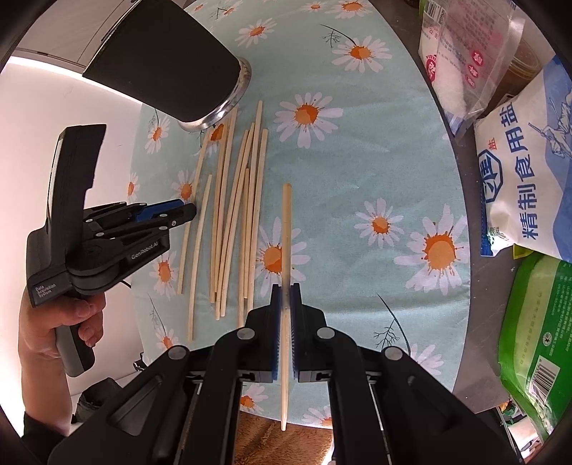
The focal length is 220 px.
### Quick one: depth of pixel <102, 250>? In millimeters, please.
106 mm or so.

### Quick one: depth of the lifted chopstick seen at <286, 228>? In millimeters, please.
140 mm or so.

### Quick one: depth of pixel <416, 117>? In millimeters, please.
138 mm or so.

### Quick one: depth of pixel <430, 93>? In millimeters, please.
128 mm or so.

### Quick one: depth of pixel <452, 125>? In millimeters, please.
121 mm or so.

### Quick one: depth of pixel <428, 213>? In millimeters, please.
138 mm or so.

